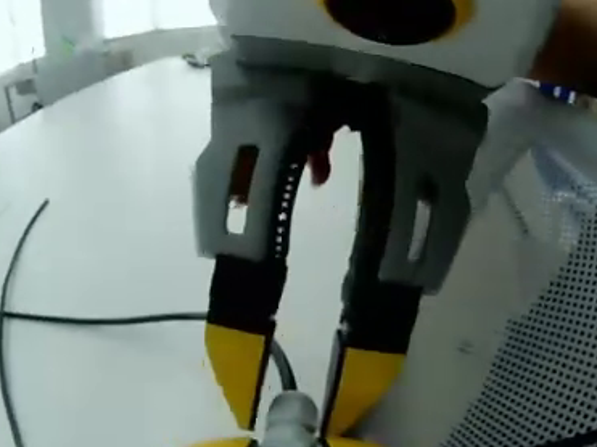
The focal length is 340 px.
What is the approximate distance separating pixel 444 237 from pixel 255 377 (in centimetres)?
7.4

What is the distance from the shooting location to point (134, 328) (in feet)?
0.86

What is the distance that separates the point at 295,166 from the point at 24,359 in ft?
0.99

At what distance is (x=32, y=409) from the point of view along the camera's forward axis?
181 millimetres

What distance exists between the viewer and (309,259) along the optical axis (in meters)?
0.35

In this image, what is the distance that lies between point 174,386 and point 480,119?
0.25 meters

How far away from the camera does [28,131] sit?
78.8 cm

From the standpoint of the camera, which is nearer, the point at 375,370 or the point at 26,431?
the point at 375,370

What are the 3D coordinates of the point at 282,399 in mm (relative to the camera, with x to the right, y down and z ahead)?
(-6, 62, 110)

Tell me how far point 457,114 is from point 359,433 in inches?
8.22

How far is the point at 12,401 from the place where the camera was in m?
0.18

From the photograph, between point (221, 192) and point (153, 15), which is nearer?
point (221, 192)

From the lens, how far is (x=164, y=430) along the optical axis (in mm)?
191

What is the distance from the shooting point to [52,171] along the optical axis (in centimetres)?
52.6

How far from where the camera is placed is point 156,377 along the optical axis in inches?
8.90

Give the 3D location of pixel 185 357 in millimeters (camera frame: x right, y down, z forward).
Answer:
(-90, 104, 244)

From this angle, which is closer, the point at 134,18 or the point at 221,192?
the point at 221,192
